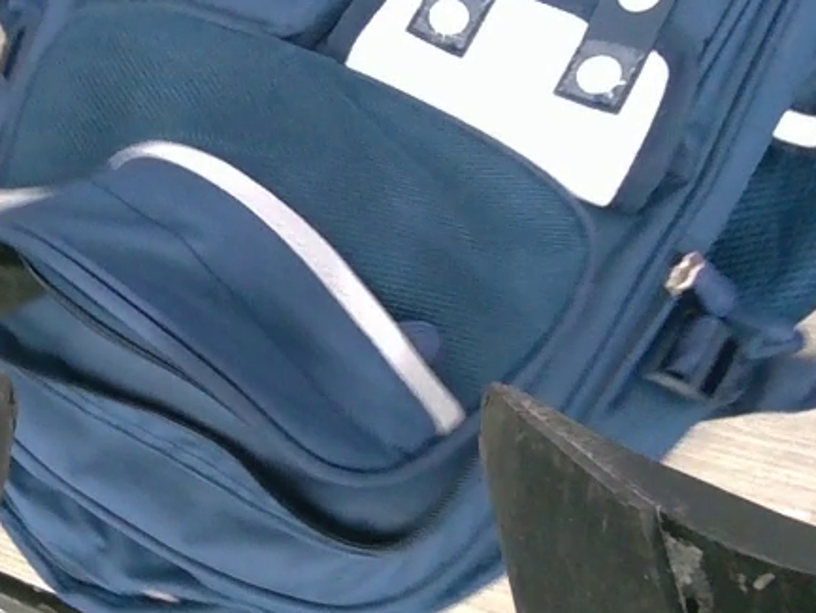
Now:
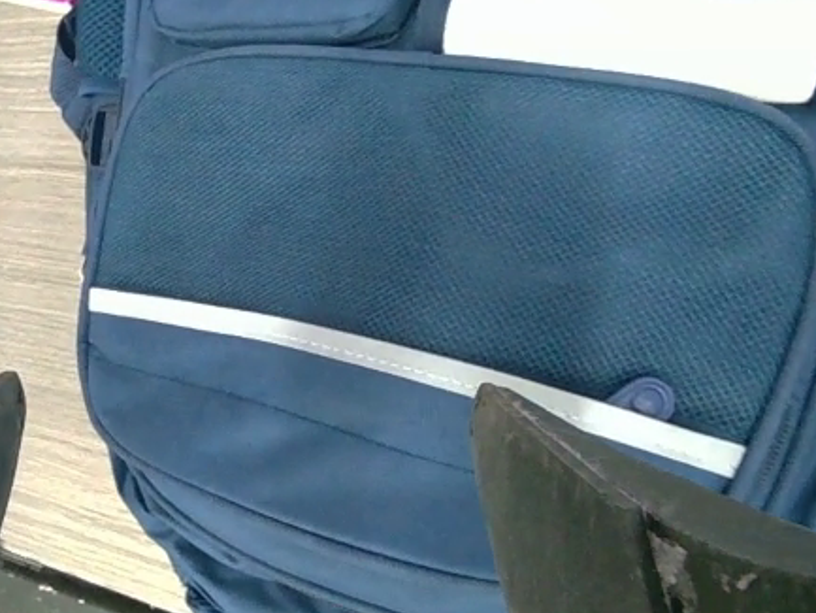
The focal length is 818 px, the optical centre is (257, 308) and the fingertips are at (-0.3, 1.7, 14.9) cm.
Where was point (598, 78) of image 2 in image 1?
[463, 128]
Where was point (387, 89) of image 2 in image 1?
[291, 80]
